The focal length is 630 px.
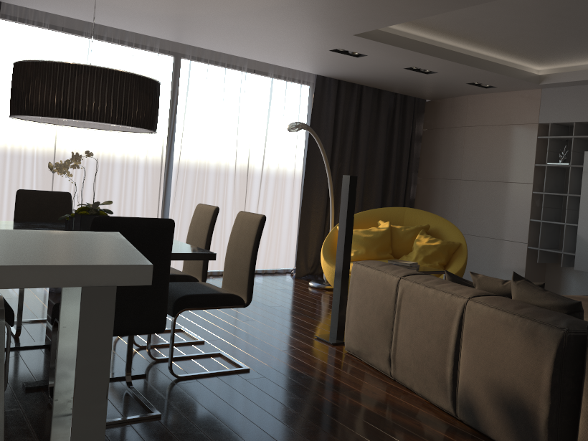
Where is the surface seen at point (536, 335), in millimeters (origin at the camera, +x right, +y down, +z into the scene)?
(1074, 511, 2716)

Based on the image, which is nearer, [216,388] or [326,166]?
[216,388]

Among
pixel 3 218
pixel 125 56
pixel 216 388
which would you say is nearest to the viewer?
pixel 216 388

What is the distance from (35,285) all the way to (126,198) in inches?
232

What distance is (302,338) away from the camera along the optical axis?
4883 millimetres

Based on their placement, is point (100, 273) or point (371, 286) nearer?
point (100, 273)

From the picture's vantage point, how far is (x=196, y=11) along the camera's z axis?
17.1ft

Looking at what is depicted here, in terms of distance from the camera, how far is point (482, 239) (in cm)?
767

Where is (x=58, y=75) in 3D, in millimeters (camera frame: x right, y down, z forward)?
(-1238, -770, 3484)

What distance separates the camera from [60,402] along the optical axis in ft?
6.02

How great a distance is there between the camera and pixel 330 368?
4129 mm

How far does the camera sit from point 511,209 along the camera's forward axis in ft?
23.9

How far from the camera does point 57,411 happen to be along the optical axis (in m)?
1.84

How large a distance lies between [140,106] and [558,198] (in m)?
5.18

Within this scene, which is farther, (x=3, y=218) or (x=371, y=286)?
(x=3, y=218)

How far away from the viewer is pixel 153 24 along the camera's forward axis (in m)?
5.83

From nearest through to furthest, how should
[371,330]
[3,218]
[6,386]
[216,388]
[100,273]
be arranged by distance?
[100,273] < [6,386] < [216,388] < [371,330] < [3,218]

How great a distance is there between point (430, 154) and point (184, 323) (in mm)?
4854

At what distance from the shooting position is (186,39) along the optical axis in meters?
6.34

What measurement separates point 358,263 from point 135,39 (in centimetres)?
386

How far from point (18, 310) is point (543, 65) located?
5524mm

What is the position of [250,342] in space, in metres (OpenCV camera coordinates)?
(-0.31, 0.88, 4.67)

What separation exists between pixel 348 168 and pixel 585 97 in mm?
3047
